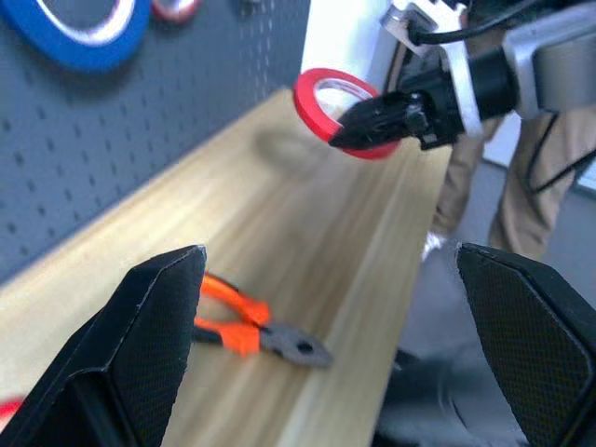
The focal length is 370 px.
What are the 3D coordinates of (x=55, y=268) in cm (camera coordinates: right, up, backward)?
(-19.7, -3.7, -29.7)

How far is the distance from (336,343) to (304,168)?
23.4 centimetres

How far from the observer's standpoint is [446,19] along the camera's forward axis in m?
0.25

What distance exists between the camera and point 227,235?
1.155ft

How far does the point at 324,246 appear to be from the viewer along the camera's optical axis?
36.0cm

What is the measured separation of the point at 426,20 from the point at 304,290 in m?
0.23

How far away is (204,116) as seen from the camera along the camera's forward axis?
17.96 inches

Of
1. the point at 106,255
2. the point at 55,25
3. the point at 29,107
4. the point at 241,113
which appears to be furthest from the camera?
the point at 241,113

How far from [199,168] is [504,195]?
916 millimetres

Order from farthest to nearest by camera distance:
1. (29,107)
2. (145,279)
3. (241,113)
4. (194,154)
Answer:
(241,113) → (194,154) → (29,107) → (145,279)

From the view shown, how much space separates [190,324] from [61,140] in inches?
10.57

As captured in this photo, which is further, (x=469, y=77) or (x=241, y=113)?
(x=241, y=113)

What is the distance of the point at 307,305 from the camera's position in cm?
30.7

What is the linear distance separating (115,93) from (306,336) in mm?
260

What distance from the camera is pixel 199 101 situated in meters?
0.43

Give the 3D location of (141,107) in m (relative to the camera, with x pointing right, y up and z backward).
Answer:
(-0.149, 0.113, -0.352)

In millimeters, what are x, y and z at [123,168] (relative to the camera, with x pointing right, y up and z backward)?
(-172, 56, -364)

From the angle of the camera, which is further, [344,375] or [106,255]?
[106,255]

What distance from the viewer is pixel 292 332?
0.888 ft

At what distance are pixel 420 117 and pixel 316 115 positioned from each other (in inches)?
3.84

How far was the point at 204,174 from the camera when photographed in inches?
16.29

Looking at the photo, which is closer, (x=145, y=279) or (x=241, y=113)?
(x=145, y=279)

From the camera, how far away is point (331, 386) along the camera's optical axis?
0.26 metres
